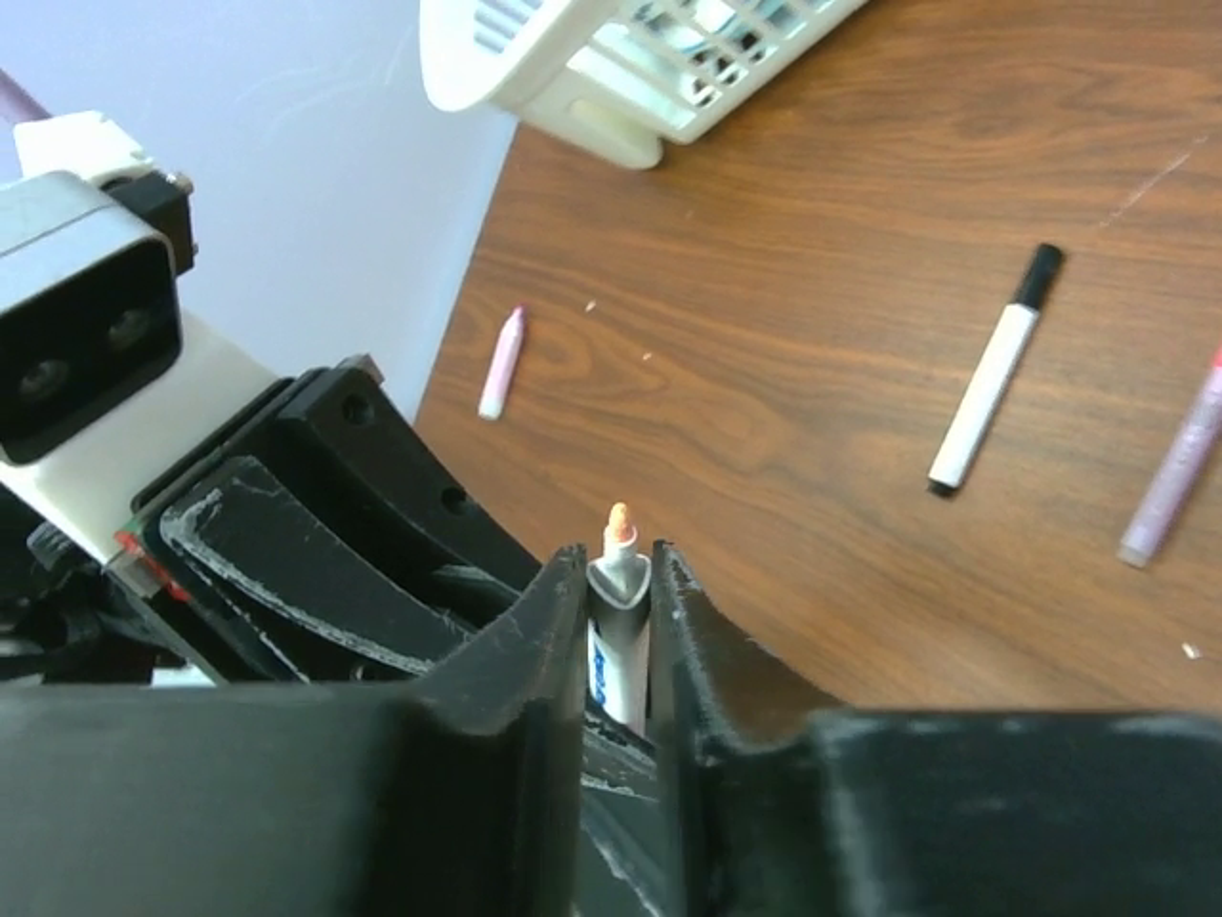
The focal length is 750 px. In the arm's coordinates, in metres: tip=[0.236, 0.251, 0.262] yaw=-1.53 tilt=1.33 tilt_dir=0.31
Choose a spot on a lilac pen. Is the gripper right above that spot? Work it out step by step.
Lilac pen: at (1142, 549)
Going straight down, the gripper lands at: (1057, 646)
Offset right in the picture ~ 0.039 m
Offset up in the picture ~ 0.032 m
Picture right, in the arm's axes = (cos(yaw), sin(yaw)) = (cos(-1.53), sin(-1.53)) = (0.041, -0.999)
Picture up, in the arm's axes = (-sin(yaw), cos(yaw)) = (0.999, 0.041)
Move = offset right * picture right + offset up * picture up = 0.039 * (0.041, -0.999) + 0.032 * (0.999, 0.041) = (0.034, -0.038) m
New position = tip + move = (0.236, 0.251) + (0.034, -0.038) = (0.270, 0.213) m
Length of the move = sqrt(0.034**2 + (-0.038)**2) = 0.051 m
Lined up (within 0.02 m)? 0.051 >= 0.02, so no
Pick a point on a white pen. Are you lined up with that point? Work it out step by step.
White pen: at (999, 362)
Going straight down, the gripper lands at: (1057, 646)
Offset right in the picture ~ 0.001 m
Offset up in the picture ~ 0.126 m
Picture right, in the arm's axes = (cos(yaw), sin(yaw)) = (cos(-1.53), sin(-1.53)) = (0.041, -0.999)
Picture up, in the arm's axes = (-sin(yaw), cos(yaw)) = (0.999, 0.041)
Move = offset right * picture right + offset up * picture up = 0.001 * (0.041, -0.999) + 0.126 * (0.999, 0.041) = (0.126, 0.004) m
New position = tip + move = (0.236, 0.251) + (0.126, 0.004) = (0.362, 0.255) m
Length of the move = sqrt(0.126**2 + 0.004**2) = 0.126 m
Lined up (within 0.02 m)? 0.126 >= 0.02, so no
